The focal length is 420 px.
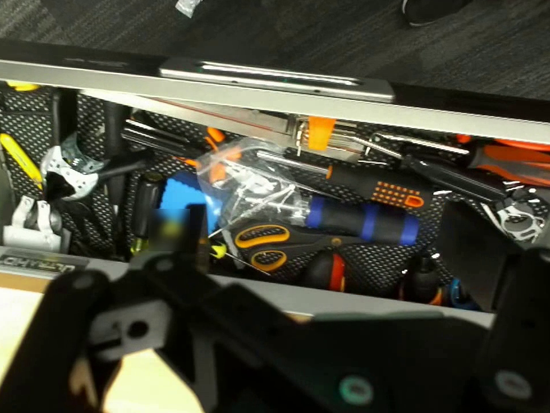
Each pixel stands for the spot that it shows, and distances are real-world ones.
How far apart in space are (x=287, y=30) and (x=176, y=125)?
2.774 feet

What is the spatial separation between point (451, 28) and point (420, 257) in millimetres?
885

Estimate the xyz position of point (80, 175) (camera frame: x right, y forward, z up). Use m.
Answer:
(-0.208, 0.442, 0.033)

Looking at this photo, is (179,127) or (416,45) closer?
(179,127)

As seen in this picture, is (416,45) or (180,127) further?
(416,45)

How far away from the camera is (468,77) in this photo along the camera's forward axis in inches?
46.55

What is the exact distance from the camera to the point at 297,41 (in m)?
1.187

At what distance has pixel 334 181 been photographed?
17.86 inches

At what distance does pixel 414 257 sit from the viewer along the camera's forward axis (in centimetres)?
49.8

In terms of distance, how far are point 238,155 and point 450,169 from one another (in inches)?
8.50

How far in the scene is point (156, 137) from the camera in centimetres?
44.0

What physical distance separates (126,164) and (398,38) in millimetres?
955

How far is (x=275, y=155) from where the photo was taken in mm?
445

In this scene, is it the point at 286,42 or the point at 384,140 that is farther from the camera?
the point at 286,42

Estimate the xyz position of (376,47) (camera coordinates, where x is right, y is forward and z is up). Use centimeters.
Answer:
(27.9, 117.2, 43.9)

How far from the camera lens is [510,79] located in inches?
46.18

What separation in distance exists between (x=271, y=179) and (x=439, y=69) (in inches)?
36.55

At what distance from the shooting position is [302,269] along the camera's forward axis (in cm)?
51.3

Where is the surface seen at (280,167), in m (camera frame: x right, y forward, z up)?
(0.005, 0.450, 0.041)

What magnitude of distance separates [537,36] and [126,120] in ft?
3.724

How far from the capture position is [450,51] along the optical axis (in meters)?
1.158
